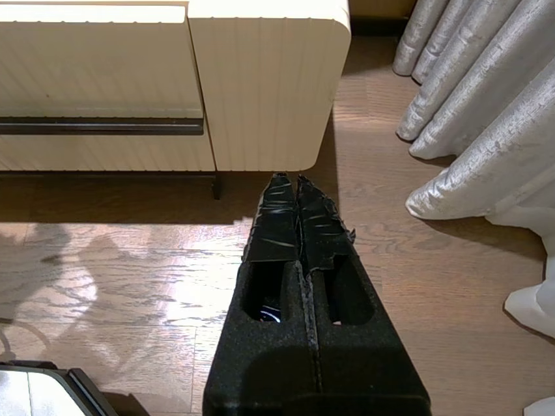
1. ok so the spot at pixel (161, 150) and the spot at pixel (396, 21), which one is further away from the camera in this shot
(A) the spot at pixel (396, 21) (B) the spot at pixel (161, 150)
A
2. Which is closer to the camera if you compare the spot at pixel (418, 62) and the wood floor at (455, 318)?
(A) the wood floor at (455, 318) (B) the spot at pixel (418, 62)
A
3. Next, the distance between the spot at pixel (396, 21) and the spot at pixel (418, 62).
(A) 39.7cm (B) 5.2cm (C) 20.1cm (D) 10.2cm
D
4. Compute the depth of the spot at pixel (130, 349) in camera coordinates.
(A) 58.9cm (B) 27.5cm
A
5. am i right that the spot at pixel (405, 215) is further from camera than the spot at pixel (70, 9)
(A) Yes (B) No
A
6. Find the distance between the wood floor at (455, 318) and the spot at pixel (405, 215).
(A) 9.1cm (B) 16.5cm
B
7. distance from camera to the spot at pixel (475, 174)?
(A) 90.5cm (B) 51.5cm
B
